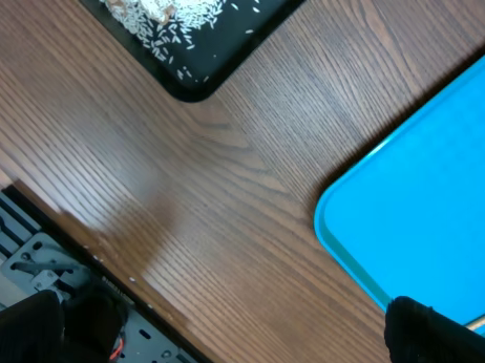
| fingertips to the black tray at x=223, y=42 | 26 centimetres. |
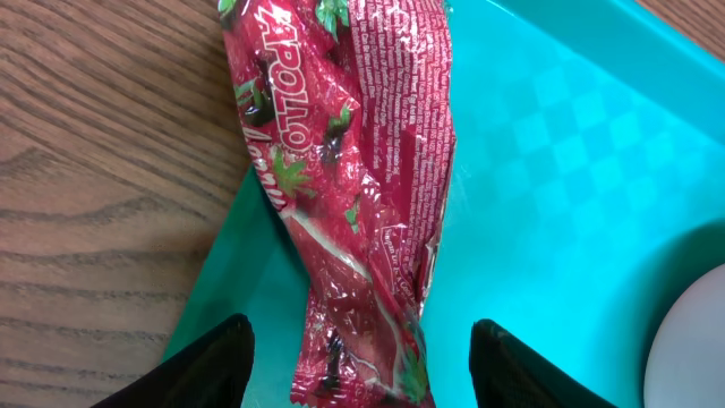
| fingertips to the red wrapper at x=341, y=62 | 7 centimetres. |
